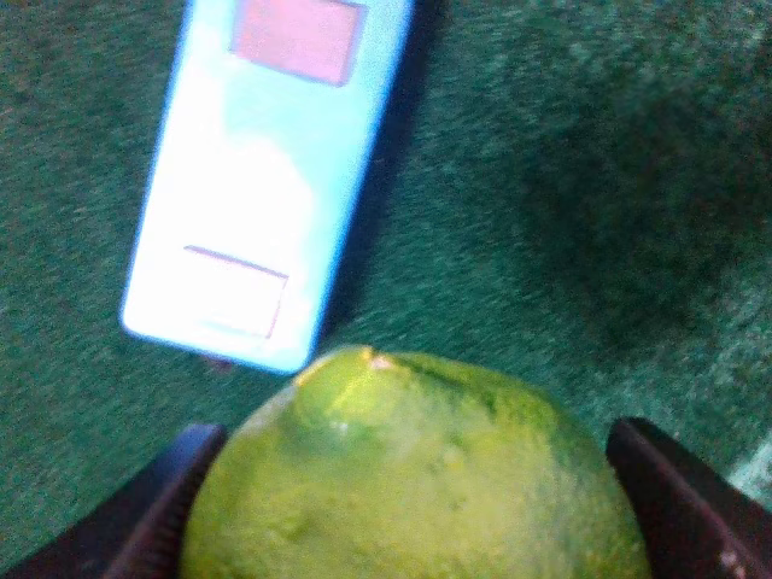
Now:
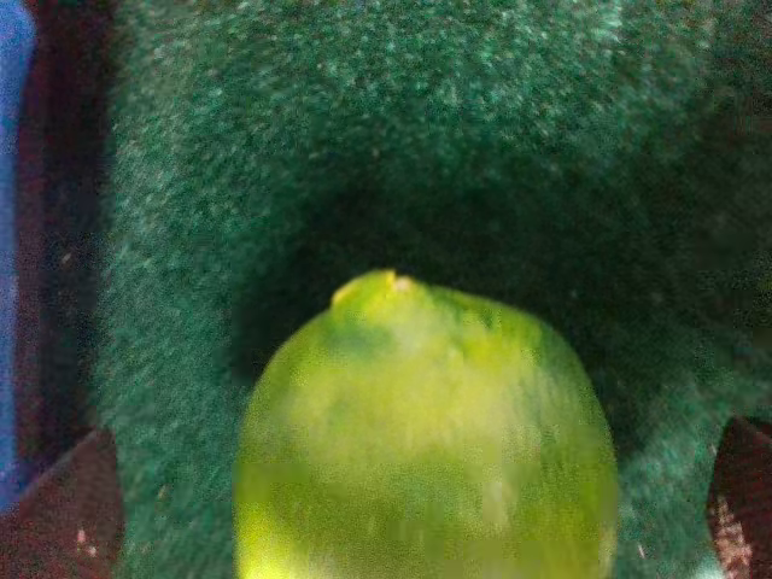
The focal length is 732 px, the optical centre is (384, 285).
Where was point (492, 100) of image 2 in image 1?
[673, 79]
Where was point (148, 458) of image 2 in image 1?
[398, 307]
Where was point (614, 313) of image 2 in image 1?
[734, 230]
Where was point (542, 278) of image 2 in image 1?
[689, 201]
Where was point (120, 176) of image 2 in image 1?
[419, 109]
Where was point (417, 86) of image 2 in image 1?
[625, 65]
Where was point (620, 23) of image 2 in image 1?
[760, 38]
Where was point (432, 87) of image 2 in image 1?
[635, 67]
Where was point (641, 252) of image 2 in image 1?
[757, 189]
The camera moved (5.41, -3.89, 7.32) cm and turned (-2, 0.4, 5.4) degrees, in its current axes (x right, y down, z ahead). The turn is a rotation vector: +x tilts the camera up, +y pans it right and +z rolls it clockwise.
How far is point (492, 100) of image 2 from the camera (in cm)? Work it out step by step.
Same point in image 1: (673, 79)
Lens distortion: small
Without the rotation = (673, 79) rotated by (2, -0.4, -5.4) degrees = (648, 25)
Disparity in x = 648 - 492 = 156 px
Pixels from centre = 648 - 384 = 264 px
Depth = (focal length * move right - pixels from centre * move ahead) / disparity = (732 * 5.41 - 264 * 7.32) / 156 = (3960.12 - 1932.48) / 156 = 2027.64 / 156 = 13.0 cm
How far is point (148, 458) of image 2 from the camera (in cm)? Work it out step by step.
Same point in image 1: (398, 307)
Lens distortion: small
Without the rotation = (398, 307) rotated by (2, -0.4, -5.4) degrees = (394, 280)
Disparity in x = 394 - 148 = 246 px
Pixels from centre = 394 - 384 = 10 px
Depth = (focal length * move right - pixels from centre * move ahead) / disparity = (732 * 5.41 - 10 * 7.32) / 246 = (3960.12 - 73.2) / 246 = 3886.92 / 246 = 15.8 cm
